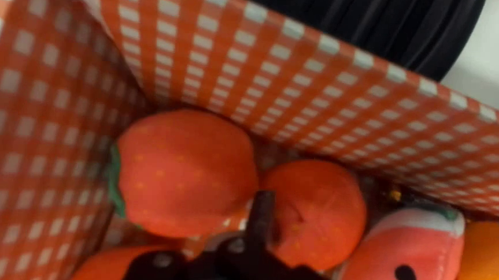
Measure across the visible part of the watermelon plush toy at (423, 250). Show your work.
True span ≈ 4.5 cm
Opposite edges: (354, 250), (462, 250)
Span in pixels = 462 − 354 = 108 px
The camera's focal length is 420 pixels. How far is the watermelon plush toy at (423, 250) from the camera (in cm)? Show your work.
Distance = focal length × true span ÷ span in pixels = 420 × 4.5 ÷ 108 = 17.5 cm
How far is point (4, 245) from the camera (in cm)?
14.2
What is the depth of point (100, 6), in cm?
13.4
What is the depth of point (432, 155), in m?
0.16
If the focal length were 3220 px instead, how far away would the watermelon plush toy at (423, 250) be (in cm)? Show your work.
Distance = focal length × true span ÷ span in pixels = 3220 × 4.5 ÷ 108 = 134.2 cm
